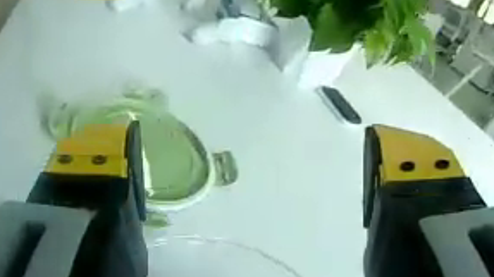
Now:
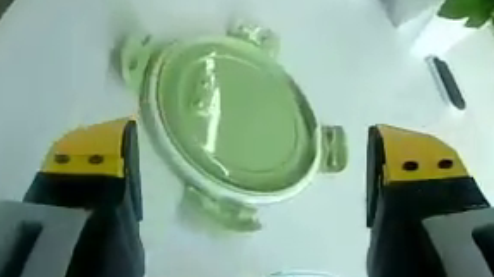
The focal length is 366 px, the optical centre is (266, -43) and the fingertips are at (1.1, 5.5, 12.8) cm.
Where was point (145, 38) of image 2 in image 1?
[62, 105]
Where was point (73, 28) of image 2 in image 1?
[11, 105]
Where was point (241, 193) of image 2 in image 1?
[153, 203]
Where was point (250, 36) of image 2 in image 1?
[142, 96]
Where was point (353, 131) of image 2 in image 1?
[242, 153]
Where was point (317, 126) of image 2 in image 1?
[207, 153]
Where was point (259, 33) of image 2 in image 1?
[148, 92]
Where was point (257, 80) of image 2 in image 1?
[151, 125]
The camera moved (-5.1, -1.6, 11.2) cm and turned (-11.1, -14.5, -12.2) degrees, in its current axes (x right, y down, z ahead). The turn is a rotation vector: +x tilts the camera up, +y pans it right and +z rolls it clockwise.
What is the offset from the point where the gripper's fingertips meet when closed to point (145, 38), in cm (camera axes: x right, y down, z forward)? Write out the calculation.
Match in image 1: (62, 105)
Lens distortion: too large to triangulate
Estimated depth ≈ 27.7 cm
Right of the camera ≈ -9.7 cm
Down from the camera ≈ 6.5 cm
Offset = (right, down, depth) − fingertips = (-9.7, 6.5, 27.7) − (1.1, 5.5, 12.8) = (-10.8, 1.0, 14.9) cm
Between the fingers? no
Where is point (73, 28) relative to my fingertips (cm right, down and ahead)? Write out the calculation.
Match in image 1: (11, 105)
Lens distortion: too large to triangulate
Estimated depth ≈ 25.0 cm
Right of the camera ≈ -14.9 cm
Down from the camera ≈ 5.5 cm
Offset = (right, down, depth) − fingertips = (-14.9, 5.5, 25.0) − (1.1, 5.5, 12.8) = (-16.0, 0.0, 12.2) cm
Between the fingers? no
